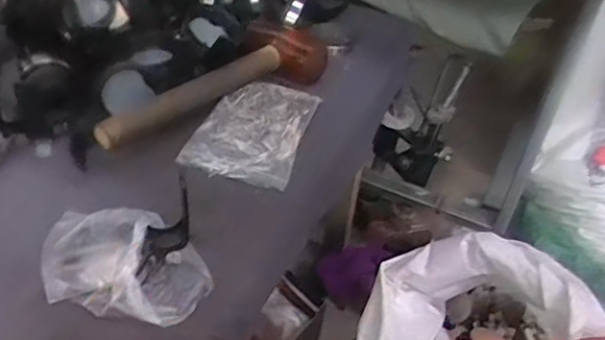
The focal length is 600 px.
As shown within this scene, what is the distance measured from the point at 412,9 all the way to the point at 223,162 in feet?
1.323

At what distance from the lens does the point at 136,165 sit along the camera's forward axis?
0.581 m

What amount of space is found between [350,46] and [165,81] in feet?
1.046

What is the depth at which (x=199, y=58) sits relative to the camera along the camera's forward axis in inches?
26.33

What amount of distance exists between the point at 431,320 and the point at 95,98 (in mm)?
551

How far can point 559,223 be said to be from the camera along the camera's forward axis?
1238mm

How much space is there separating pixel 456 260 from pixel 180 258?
0.440m

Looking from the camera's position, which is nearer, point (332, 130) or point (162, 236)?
point (162, 236)

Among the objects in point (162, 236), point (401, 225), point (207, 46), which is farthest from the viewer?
point (401, 225)

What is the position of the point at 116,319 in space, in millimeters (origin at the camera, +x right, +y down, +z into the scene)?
(-139, 111, 440)

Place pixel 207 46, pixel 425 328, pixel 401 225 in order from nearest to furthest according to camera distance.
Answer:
pixel 207 46 → pixel 425 328 → pixel 401 225

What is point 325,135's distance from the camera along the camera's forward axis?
3.618 ft

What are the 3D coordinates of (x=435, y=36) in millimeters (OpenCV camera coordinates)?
(202, -204, 916)

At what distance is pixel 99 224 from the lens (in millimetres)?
502

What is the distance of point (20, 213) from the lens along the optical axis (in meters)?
0.545

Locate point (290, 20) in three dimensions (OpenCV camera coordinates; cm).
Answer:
(-1.5, -18.9, 75.8)

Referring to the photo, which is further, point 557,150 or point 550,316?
point 557,150

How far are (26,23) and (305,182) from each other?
0.726m

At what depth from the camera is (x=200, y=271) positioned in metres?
0.487

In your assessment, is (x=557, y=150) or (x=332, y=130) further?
(x=557, y=150)

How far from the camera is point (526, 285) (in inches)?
29.70

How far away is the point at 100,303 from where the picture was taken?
45.6 centimetres

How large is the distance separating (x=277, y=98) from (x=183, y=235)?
0.235 m
